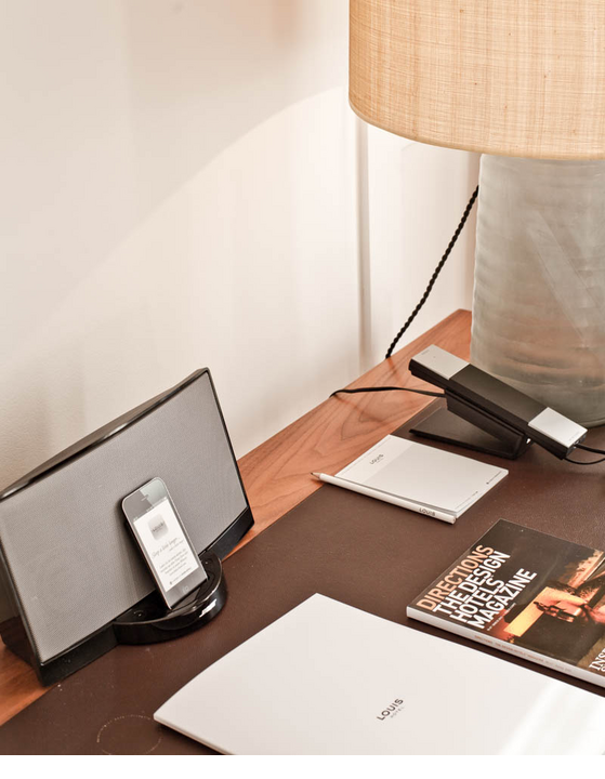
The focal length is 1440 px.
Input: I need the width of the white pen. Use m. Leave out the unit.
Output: 0.01
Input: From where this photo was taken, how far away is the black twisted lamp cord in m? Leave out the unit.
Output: 1.70
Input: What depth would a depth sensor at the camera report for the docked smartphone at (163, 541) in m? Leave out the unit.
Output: 1.24
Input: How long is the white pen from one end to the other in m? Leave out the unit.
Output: 0.14
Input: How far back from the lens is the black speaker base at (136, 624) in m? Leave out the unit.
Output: 1.22
